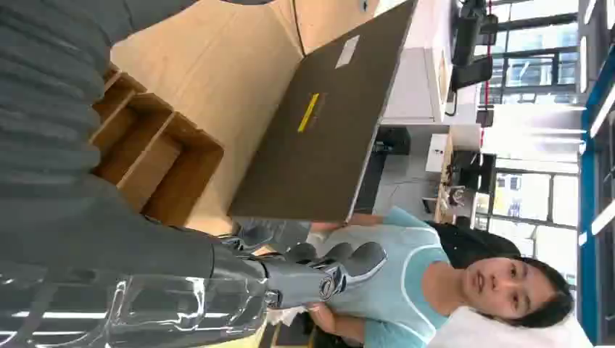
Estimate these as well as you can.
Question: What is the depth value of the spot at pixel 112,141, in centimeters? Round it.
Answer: Maybe 28 cm.

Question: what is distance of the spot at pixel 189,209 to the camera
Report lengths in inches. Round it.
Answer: The spot at pixel 189,209 sits about 11 in away.

